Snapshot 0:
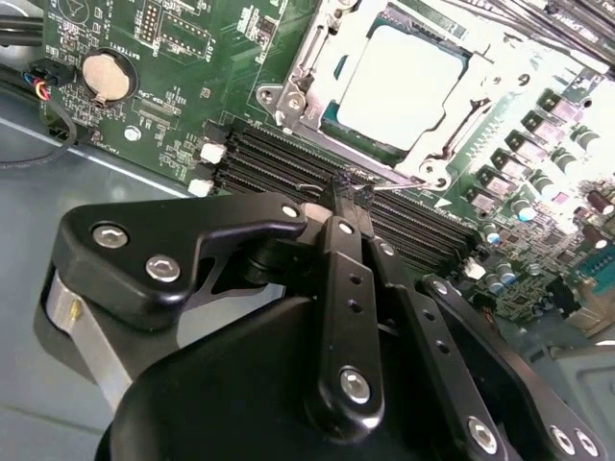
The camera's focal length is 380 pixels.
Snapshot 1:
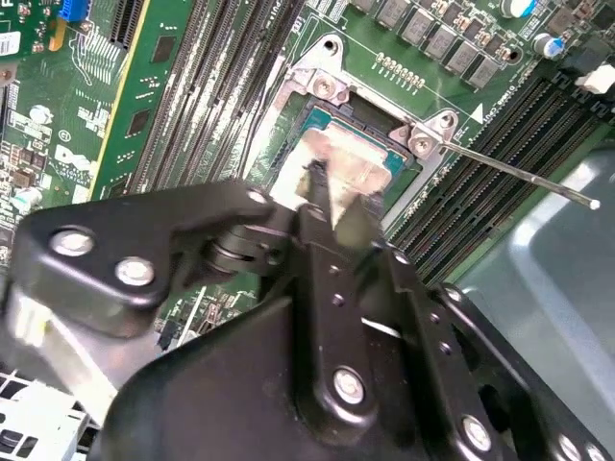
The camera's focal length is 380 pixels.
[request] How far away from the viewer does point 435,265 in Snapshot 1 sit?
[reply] 7.7 inches
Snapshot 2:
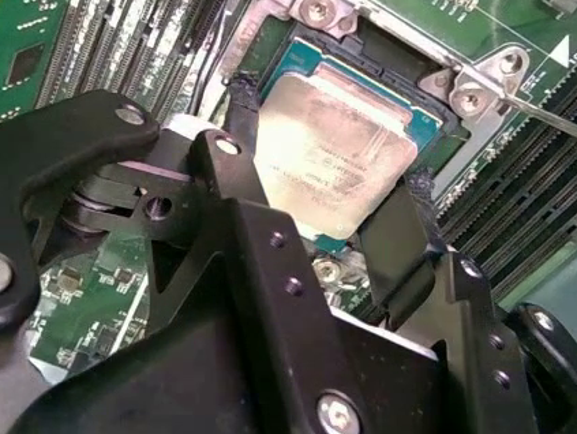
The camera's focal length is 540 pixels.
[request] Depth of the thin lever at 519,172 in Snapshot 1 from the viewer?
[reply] 4.5 inches
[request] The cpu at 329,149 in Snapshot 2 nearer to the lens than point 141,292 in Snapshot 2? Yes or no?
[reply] yes
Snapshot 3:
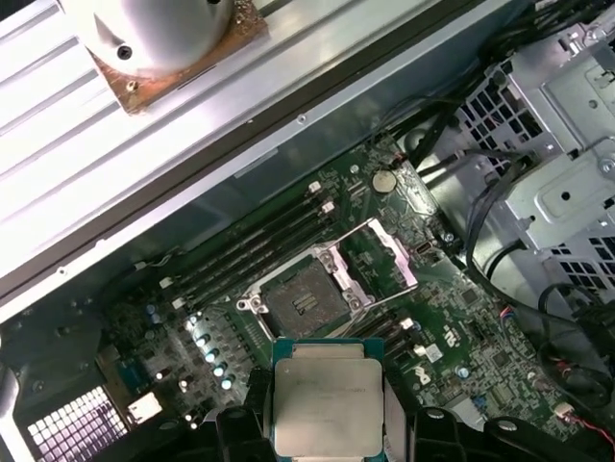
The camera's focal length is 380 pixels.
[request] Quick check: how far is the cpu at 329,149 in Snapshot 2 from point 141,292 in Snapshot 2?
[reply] 3.7 inches
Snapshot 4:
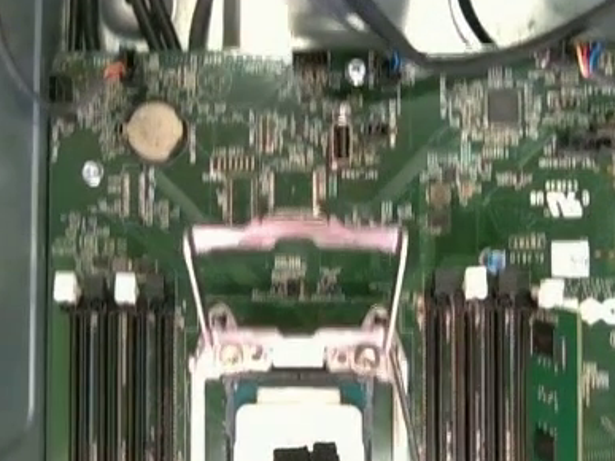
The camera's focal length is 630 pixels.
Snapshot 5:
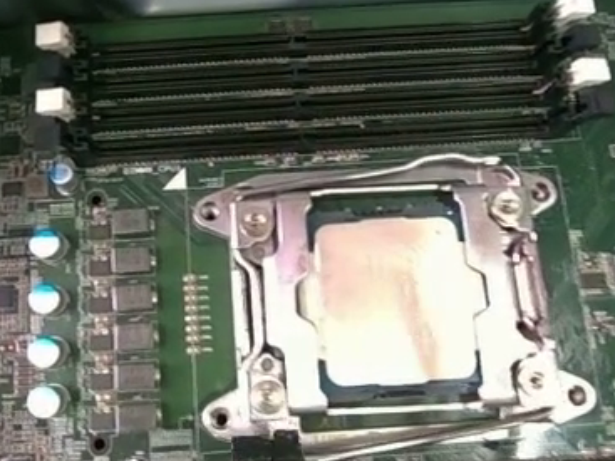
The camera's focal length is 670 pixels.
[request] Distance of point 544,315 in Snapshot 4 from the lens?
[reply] 8.2 inches
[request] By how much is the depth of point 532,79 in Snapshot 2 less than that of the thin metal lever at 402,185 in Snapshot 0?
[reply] 1.9 inches
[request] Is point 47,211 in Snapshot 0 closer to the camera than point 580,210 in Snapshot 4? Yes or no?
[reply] yes
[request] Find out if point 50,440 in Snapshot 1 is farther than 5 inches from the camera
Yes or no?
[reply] yes
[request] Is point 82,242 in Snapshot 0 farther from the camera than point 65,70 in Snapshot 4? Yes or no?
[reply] no
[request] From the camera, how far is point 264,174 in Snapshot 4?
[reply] 8.8 inches
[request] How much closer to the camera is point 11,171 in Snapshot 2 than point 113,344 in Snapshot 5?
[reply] 3.9 inches
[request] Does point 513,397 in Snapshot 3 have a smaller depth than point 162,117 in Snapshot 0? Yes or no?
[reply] no
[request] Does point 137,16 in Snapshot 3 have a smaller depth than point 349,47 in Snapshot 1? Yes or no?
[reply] no
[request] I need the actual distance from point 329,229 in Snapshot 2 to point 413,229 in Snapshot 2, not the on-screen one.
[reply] 1.3 inches
